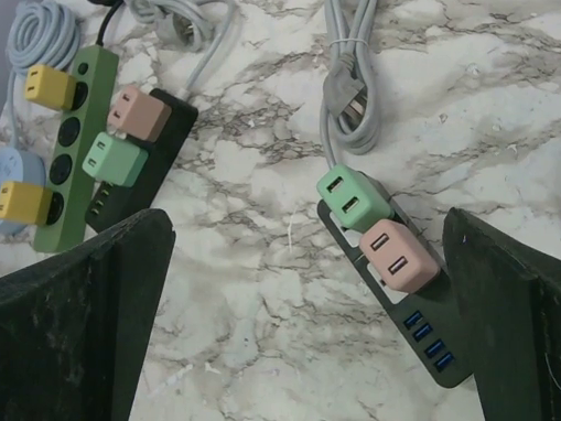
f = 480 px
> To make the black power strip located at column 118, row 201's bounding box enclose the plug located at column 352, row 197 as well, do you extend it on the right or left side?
Right
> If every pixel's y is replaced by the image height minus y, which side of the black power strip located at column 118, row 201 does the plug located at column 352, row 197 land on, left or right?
Right
